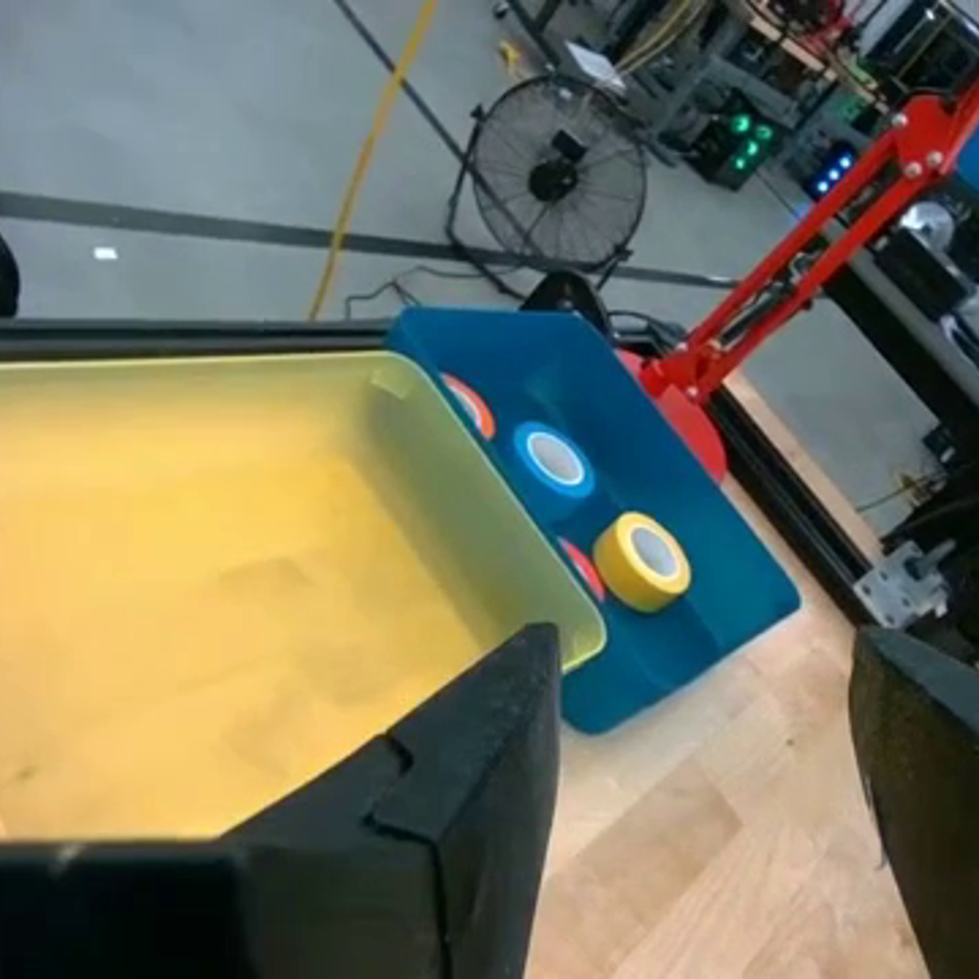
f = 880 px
forward TCP travel left to the yellow bin at [161, 561] (cm): 23.6
axial distance tip to the yellow tape roll at [640, 556] (cm): 40.4
fingertip-to-yellow bin at [161, 561] lateral offset (cm; use signs: + is right): -20.1
